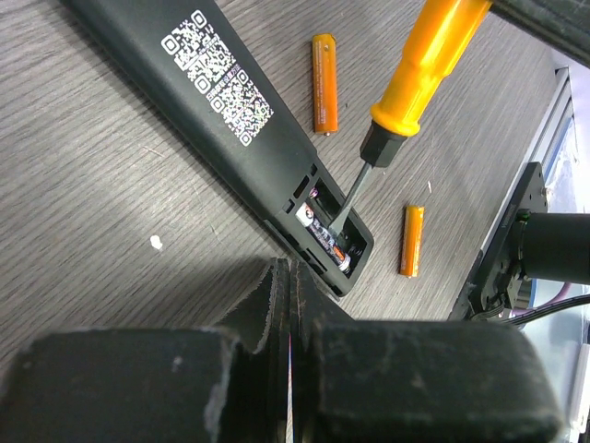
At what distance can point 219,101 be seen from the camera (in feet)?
0.384

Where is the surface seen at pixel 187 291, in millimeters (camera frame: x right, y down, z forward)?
(-38, 24, 127)

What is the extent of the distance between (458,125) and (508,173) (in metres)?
0.119

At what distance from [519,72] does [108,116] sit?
399 mm

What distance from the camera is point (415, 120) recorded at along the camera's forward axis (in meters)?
0.121

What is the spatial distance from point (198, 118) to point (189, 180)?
23 mm

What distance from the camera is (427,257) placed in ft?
0.803

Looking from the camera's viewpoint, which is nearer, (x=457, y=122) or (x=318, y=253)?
(x=318, y=253)

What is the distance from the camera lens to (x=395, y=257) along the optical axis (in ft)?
0.714

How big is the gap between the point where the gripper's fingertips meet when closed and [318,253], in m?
0.016

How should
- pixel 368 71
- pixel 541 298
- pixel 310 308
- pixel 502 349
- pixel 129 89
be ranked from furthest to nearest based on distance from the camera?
pixel 541 298 > pixel 368 71 > pixel 129 89 > pixel 310 308 > pixel 502 349

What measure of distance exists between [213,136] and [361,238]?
0.308ft

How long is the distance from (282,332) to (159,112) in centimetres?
8.2

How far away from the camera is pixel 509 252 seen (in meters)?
0.328

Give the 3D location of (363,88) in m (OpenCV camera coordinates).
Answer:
(0.036, -0.071, 0.191)

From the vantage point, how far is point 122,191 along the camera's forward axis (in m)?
0.111

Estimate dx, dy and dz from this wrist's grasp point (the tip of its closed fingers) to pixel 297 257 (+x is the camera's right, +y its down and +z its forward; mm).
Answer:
(4, -3, 10)

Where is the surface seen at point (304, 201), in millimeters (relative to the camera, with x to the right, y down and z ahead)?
(4, -9, 149)

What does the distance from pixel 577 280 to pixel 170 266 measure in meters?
0.337

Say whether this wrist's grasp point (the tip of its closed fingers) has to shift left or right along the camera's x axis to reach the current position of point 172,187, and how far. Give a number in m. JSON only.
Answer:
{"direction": "left", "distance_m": 0.038}

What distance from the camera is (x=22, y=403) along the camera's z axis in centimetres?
3.0

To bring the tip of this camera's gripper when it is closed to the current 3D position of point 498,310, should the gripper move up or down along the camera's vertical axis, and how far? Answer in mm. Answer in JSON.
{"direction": "down", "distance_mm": 57}

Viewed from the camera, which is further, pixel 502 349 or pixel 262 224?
pixel 262 224

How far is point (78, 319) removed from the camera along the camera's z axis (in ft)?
0.343

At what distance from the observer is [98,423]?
0.095 ft

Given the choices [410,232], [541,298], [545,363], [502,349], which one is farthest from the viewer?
[545,363]

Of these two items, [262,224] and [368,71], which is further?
[368,71]
